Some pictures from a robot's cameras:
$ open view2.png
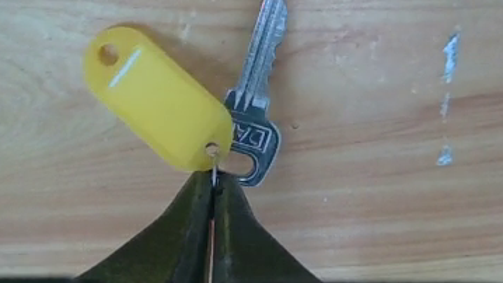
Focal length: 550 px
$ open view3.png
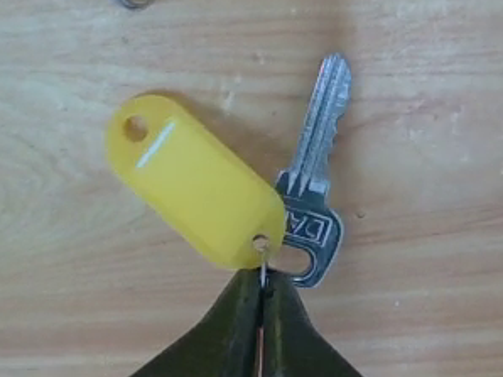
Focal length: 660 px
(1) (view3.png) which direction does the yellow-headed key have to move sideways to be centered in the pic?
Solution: right
